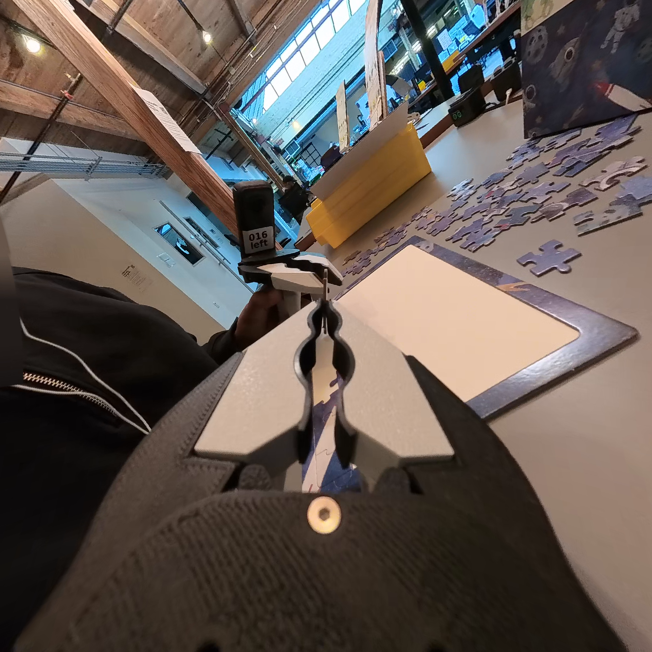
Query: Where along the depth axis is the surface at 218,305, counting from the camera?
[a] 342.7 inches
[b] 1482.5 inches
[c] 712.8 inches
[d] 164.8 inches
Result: d
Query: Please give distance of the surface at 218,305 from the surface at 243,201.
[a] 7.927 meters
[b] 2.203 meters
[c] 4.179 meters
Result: c
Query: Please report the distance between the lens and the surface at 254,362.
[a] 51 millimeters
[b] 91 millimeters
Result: b
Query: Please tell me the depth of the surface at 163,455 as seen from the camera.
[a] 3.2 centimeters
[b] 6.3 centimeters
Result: b
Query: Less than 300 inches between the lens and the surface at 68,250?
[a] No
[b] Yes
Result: b
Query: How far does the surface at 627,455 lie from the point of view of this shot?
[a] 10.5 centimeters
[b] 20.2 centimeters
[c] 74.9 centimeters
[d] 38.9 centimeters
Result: a
